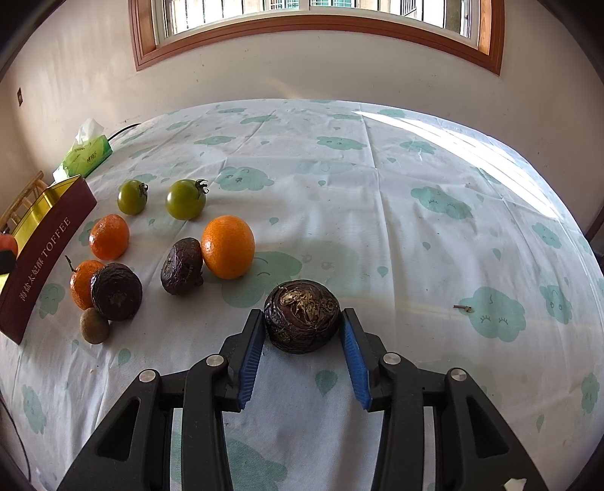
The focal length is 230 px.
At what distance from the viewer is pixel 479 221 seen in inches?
7.13

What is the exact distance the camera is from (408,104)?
0.66 m

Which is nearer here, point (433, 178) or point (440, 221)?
point (440, 221)

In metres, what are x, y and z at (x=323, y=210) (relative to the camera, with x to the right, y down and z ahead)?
(0.019, -0.038, 0.188)

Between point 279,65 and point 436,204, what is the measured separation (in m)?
0.81

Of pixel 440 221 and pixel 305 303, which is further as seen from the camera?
pixel 440 221

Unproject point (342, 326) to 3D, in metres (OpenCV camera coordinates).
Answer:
(0.021, 0.034, 0.110)

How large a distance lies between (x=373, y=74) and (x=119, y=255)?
2.932 feet

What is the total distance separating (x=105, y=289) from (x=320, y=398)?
14.2cm

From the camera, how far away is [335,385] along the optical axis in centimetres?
10.4

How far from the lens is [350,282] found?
0.14 metres

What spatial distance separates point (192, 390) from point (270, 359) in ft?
0.19

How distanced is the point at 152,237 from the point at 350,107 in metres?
0.44

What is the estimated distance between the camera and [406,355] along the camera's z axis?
112mm

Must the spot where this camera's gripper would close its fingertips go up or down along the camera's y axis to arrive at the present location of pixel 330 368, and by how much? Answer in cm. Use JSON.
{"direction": "down", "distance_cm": 2.1}

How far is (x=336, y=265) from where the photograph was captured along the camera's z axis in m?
0.15

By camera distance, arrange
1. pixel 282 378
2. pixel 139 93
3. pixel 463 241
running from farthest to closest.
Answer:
1. pixel 139 93
2. pixel 463 241
3. pixel 282 378

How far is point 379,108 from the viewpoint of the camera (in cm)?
41.1

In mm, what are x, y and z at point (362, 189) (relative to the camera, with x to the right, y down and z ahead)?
(59, -64, 208)

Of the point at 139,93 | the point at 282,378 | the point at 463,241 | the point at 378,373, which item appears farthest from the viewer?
the point at 139,93

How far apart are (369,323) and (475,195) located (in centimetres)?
21.7

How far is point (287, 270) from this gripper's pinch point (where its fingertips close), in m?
0.04

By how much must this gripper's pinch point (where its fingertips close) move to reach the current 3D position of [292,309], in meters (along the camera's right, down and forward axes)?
(-0.005, -0.012, -0.022)

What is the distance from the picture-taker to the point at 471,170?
252 mm

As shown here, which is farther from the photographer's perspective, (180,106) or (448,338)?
(180,106)

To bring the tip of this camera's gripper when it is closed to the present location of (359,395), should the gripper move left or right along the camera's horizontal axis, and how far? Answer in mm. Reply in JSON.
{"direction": "right", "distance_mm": 21}

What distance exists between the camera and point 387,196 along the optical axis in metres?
0.20
